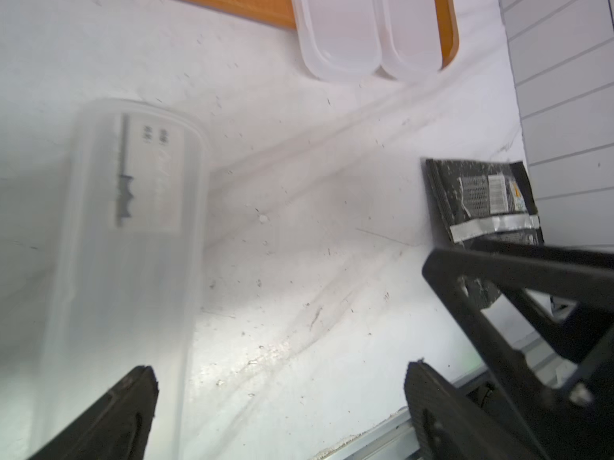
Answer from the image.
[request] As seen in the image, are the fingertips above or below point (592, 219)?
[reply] below
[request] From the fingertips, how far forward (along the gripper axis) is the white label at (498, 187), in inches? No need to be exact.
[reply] 10 in
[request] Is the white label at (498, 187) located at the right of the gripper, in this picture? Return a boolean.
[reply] true
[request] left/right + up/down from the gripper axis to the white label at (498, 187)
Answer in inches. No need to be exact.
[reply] 11 in to the right, then 1 in down
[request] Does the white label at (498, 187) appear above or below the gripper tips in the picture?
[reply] above
